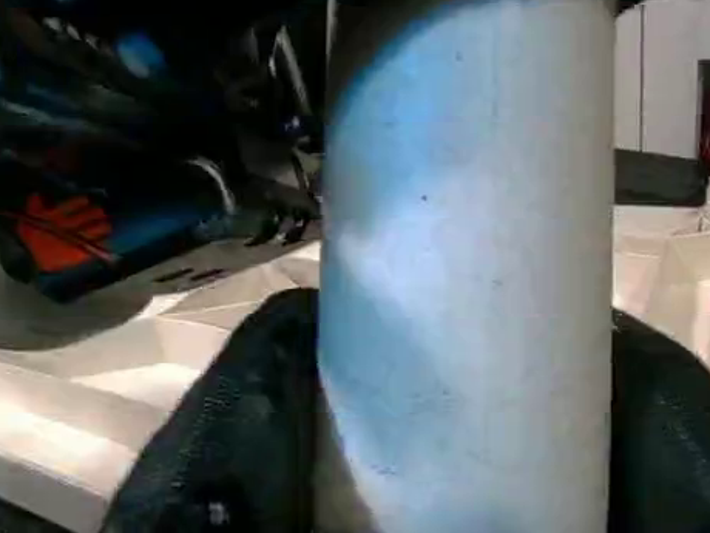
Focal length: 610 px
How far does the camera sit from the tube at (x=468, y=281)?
That's 7.1 cm.
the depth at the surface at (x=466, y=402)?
The depth is 7.1 cm.
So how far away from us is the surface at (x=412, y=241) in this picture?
Its depth is about 7.3 cm.
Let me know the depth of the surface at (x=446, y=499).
Approximately 7.2 cm.
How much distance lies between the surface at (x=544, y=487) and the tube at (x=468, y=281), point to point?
My estimate is 2.7 cm.
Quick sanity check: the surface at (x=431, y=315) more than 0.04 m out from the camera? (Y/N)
Y
